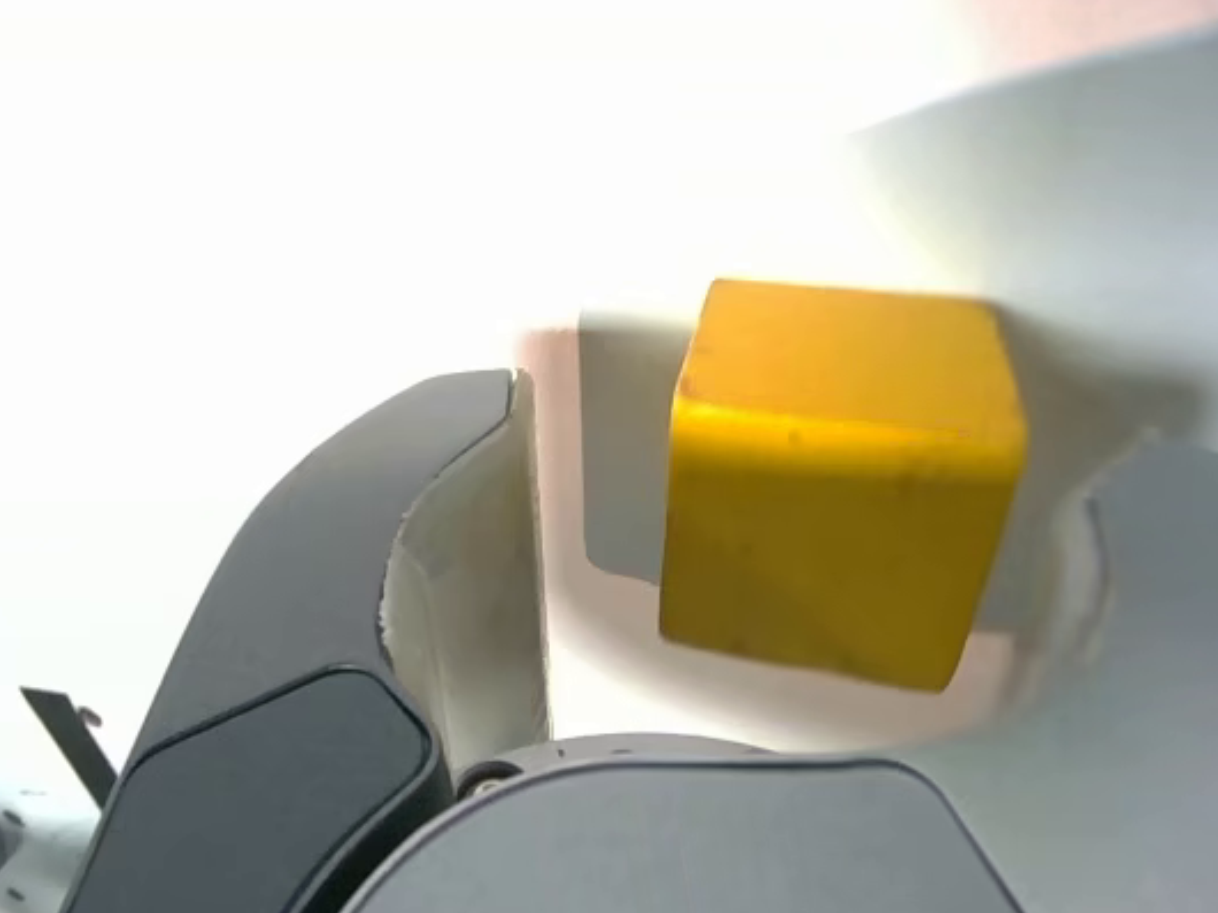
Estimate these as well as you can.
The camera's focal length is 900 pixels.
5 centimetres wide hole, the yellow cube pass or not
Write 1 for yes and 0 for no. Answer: 1
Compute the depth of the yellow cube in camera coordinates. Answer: 9.9 centimetres.
